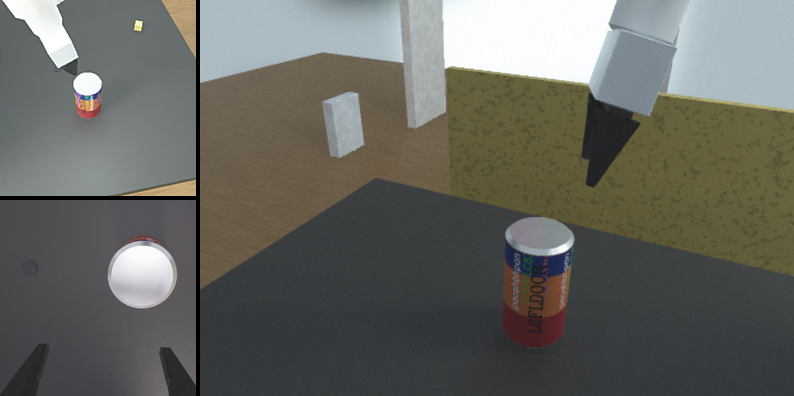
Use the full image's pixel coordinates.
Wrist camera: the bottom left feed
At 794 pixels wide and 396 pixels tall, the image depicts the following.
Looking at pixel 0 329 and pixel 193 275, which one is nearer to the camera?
pixel 193 275

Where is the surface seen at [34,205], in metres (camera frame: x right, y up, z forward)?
(-0.092, 0.134, 0.341)

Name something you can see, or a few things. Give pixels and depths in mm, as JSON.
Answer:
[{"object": "can", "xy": [142, 273], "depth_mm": 218}]

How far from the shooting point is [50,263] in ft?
1.19

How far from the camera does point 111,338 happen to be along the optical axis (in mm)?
380

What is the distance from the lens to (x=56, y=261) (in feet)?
1.18

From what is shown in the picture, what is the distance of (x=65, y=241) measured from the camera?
348 mm

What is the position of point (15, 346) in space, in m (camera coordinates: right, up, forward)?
(-0.147, -0.086, 0.421)

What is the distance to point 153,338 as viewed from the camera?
1.200ft

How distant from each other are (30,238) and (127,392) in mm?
302

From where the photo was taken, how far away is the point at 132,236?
0.33 meters

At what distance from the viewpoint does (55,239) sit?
0.35 meters

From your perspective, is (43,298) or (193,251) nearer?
(193,251)

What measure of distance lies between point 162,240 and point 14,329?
0.29m

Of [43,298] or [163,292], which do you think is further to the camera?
[43,298]

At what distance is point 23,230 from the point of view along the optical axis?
0.35 m

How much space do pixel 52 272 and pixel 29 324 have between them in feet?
0.34

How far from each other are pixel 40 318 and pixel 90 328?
87 millimetres
